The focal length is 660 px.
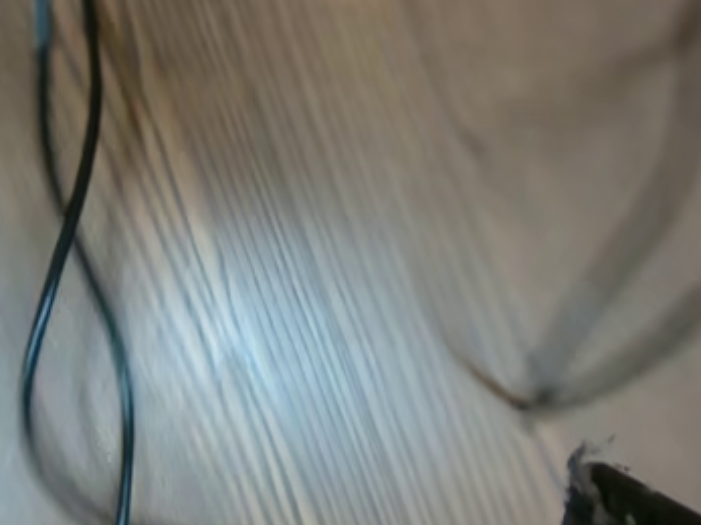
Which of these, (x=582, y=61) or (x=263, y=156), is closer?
(x=263, y=156)

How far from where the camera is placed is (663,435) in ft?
1.143

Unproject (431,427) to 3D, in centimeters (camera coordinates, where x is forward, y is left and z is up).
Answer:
(31.2, -3.6, -7.6)

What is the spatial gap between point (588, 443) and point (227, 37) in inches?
9.99

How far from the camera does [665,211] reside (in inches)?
12.80

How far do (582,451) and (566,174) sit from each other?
5.31 inches

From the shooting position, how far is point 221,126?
262mm

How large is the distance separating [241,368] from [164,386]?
0.111ft

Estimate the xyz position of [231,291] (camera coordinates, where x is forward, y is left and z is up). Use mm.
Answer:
(275, 51, -12)

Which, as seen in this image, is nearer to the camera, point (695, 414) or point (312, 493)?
point (312, 493)

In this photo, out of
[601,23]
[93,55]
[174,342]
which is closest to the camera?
[93,55]

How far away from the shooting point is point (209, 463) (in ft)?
0.936

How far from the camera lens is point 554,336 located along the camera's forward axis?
32.1cm

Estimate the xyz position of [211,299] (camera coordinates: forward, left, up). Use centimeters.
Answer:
(27.3, 5.9, -1.6)

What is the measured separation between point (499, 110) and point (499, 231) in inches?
2.08

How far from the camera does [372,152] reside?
0.923 ft

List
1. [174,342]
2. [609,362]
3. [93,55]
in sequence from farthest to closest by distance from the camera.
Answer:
[609,362] → [174,342] → [93,55]

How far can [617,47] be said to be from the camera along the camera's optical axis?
0.996 feet

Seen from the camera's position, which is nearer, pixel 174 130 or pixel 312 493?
pixel 174 130

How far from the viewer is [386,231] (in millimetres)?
289

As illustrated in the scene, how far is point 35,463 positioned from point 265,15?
211mm

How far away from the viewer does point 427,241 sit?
0.968 ft

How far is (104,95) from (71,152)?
2.6 cm
